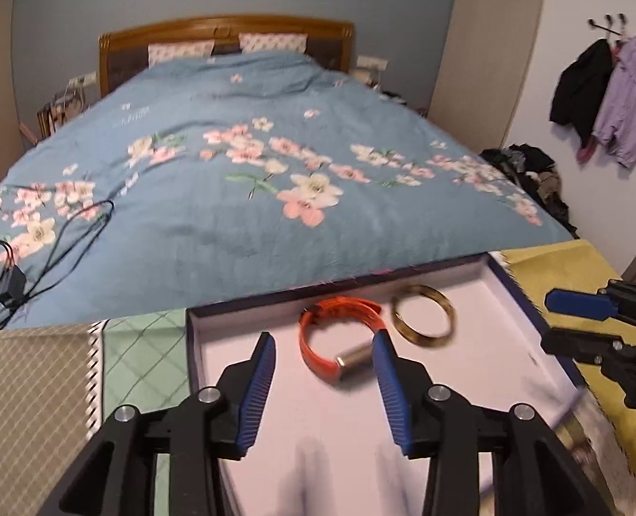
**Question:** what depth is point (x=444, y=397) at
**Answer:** About 71 millimeters.

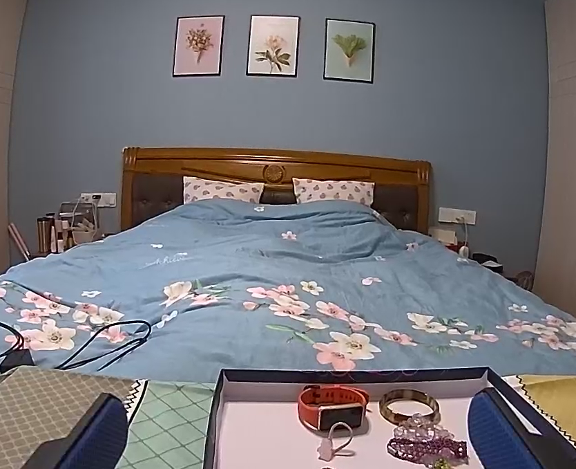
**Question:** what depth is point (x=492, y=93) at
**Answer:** About 2411 millimeters.

